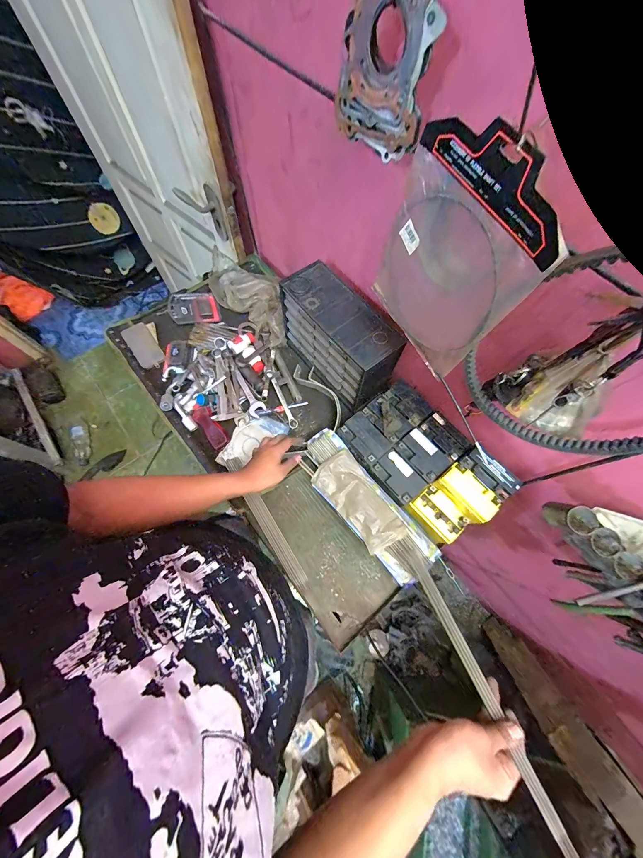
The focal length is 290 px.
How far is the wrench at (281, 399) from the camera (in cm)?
77.8
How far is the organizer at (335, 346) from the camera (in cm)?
73.2
